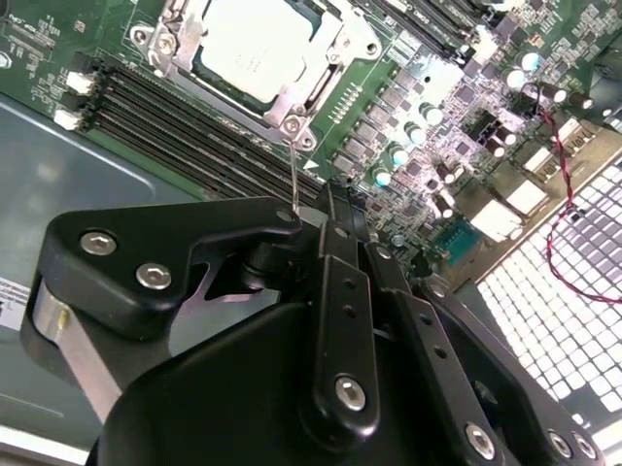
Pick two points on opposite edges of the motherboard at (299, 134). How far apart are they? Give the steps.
Physical size ≈ 26.2 cm
Opposite edges: (84, 134), (594, 134)
Apparent size = 594 − 84 = 510 px
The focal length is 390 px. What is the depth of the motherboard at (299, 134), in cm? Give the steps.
Depth = focal length × physical size ÷ apparent size = 390 × 26.2 ÷ 510 = 20.0 cm
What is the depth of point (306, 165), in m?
0.215
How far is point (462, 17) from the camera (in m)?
0.174
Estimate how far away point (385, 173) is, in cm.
20.9
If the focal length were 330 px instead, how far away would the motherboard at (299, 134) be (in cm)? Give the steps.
Depth = focal length × physical size ÷ apparent size = 330 × 26.2 ÷ 510 = 17.0 cm
